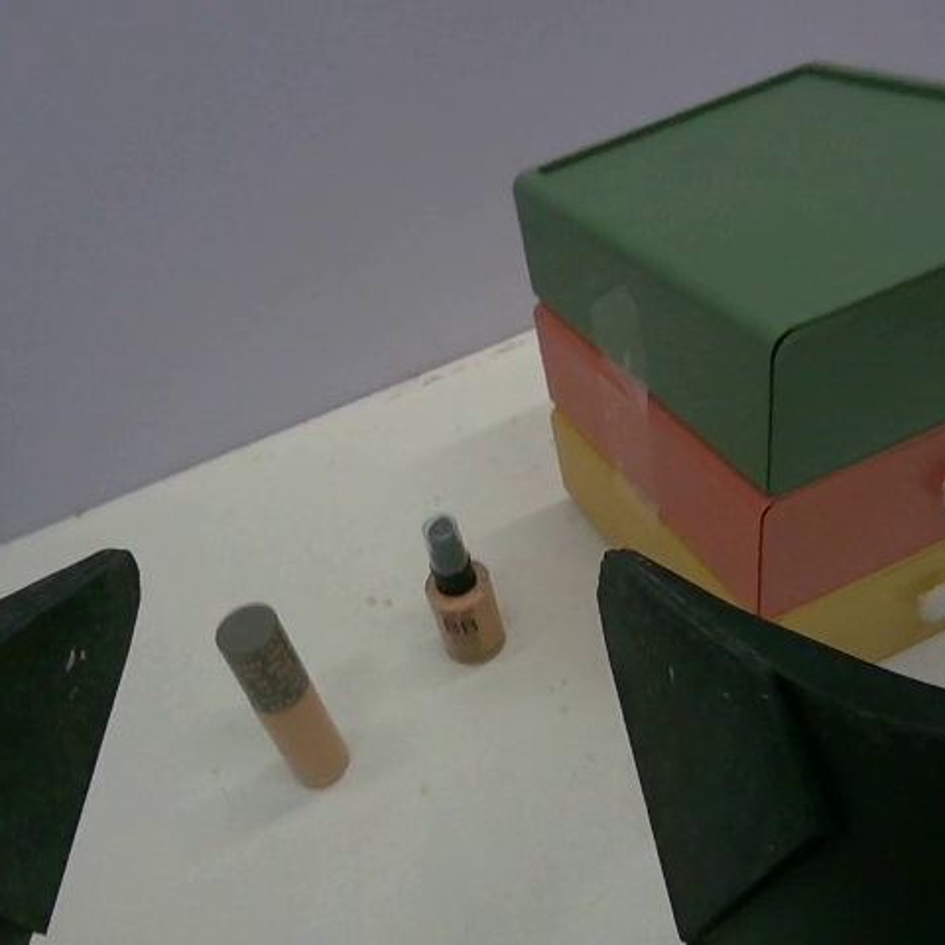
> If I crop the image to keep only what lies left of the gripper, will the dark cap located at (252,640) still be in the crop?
yes
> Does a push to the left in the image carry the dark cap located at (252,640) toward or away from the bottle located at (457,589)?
away from
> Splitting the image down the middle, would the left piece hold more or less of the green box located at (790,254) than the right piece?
less
